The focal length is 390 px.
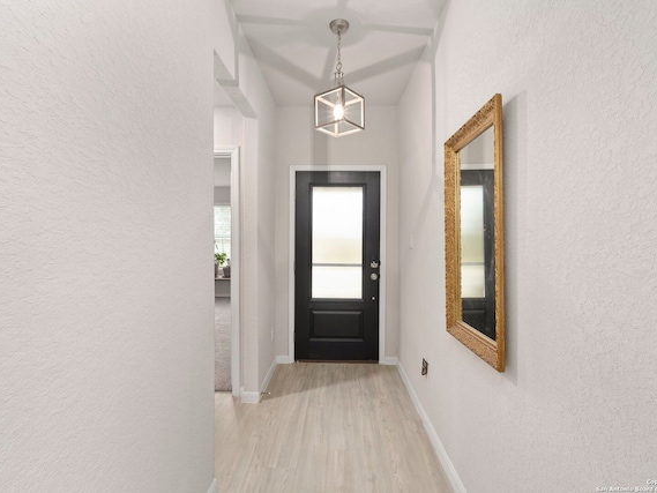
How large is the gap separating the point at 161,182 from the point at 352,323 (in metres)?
2.93

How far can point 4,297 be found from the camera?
689mm

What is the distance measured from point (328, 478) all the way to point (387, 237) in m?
2.34

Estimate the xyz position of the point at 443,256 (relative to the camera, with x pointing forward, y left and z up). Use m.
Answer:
(2.20, -0.65, -0.06)

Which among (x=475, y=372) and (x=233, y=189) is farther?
(x=233, y=189)

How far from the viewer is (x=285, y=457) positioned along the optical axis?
2246 millimetres

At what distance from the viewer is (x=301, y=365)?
385 cm

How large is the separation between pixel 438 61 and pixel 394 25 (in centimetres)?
36

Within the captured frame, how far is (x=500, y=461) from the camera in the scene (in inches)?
57.6

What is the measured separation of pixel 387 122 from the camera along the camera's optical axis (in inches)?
153

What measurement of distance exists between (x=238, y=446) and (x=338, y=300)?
1.82 metres

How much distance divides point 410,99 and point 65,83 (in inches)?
113

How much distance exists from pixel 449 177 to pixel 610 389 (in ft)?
4.29

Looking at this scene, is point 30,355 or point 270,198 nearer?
point 30,355

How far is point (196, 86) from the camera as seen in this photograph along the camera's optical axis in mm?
1640

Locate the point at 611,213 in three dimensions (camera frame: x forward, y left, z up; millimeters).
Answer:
(898, -650, 77)

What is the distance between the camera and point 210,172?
185 centimetres

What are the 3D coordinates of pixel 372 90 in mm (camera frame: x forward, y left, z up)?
(3501, -394, 1403)

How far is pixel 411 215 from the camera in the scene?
318 centimetres

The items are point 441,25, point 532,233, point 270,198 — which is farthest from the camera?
point 270,198

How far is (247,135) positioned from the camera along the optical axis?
3021 mm

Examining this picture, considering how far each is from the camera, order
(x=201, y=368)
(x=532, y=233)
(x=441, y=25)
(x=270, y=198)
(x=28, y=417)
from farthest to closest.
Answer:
(x=270, y=198) > (x=441, y=25) > (x=201, y=368) > (x=532, y=233) > (x=28, y=417)

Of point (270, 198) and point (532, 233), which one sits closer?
point (532, 233)
